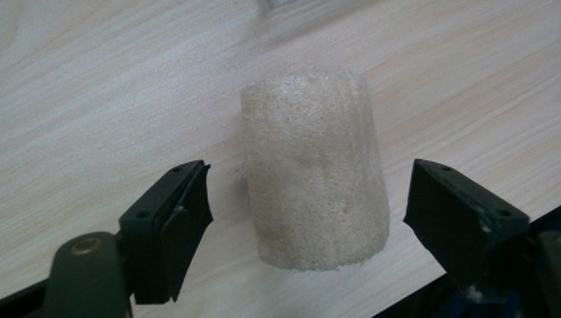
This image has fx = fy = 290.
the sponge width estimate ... 0.057 m.
